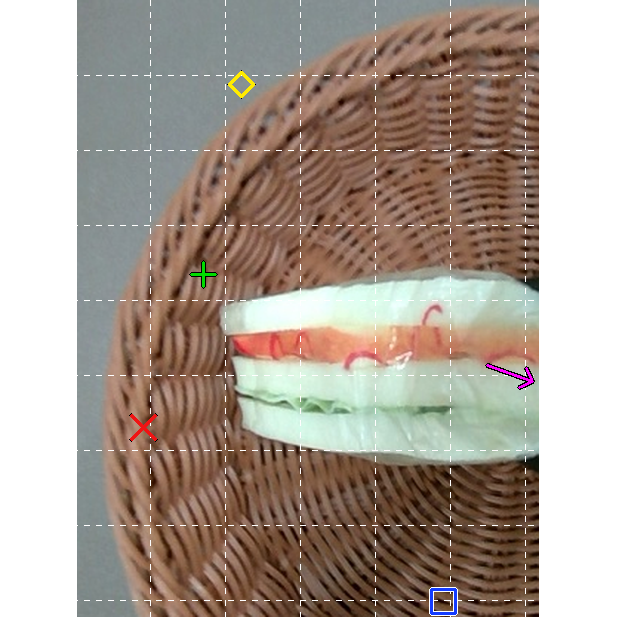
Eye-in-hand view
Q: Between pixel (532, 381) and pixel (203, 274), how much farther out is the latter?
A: 7.7 cm.
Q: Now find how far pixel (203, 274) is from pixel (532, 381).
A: 11.9 cm.
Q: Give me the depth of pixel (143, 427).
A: 18.7 cm.
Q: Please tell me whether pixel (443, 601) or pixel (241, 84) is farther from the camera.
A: Pixel (241, 84).
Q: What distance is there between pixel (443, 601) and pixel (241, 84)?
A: 23.5 cm.
